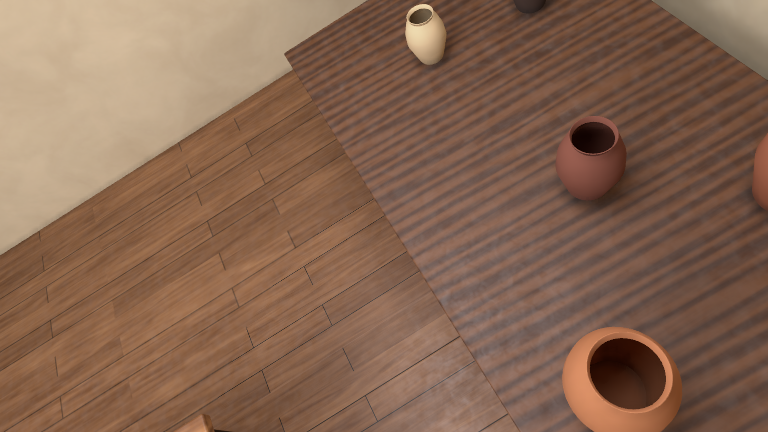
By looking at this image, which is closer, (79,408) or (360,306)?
(360,306)

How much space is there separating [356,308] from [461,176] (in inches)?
41.88

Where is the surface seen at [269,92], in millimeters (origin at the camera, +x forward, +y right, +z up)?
(3444, -786, 848)

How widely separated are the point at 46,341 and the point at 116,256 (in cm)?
63.0

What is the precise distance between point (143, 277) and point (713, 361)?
2.897 meters

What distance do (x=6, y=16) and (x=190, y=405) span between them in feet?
7.023

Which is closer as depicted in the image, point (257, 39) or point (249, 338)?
point (249, 338)

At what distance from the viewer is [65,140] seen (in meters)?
3.092

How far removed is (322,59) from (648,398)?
1.805 metres

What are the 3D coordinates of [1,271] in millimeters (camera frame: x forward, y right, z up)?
(3426, -2613, -379)

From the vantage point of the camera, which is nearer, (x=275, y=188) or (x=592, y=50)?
(x=592, y=50)

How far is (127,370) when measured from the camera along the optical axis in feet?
9.144

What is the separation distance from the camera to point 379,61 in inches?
85.04

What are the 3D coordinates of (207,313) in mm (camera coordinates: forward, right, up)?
(2801, -986, -544)

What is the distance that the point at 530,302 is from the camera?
1.531 metres

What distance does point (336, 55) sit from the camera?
7.391ft

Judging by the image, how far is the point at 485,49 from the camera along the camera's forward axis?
6.628ft

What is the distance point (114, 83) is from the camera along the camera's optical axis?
2968 mm

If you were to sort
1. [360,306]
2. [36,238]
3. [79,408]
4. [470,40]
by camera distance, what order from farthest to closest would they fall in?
[36,238], [79,408], [360,306], [470,40]

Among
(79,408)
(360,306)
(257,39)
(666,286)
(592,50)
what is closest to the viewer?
(666,286)

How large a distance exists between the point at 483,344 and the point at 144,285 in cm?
229.8

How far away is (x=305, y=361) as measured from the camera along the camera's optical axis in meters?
2.510

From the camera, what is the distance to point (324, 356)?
98.16 inches
